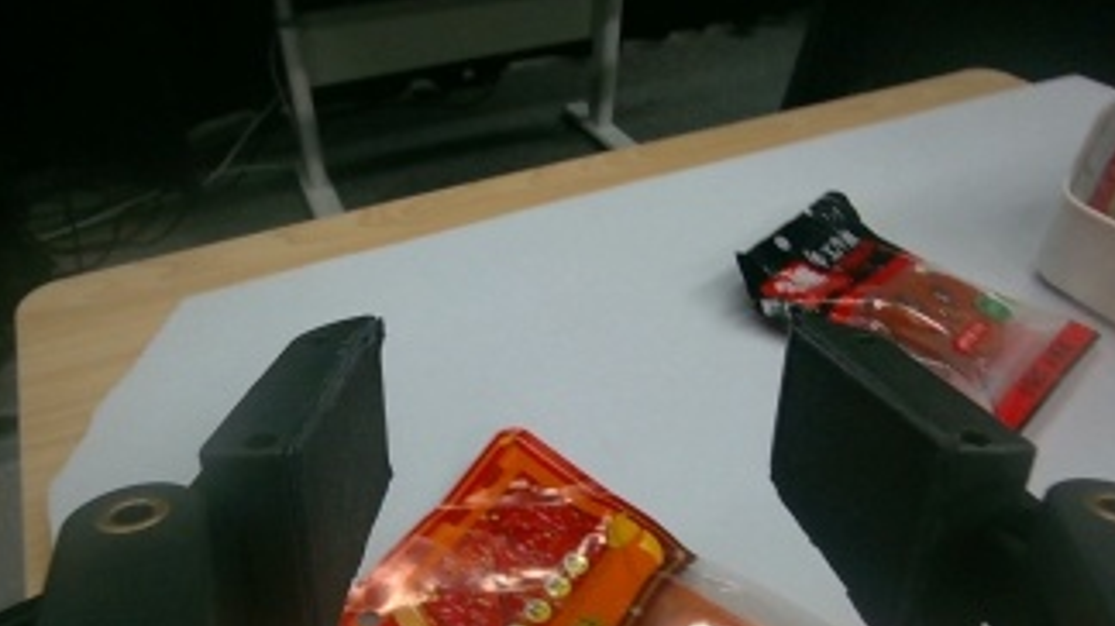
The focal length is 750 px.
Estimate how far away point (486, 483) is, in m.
0.28
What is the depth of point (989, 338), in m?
0.34
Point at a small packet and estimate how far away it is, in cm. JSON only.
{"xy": [824, 266], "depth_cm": 39.5}
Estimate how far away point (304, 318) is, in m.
0.37
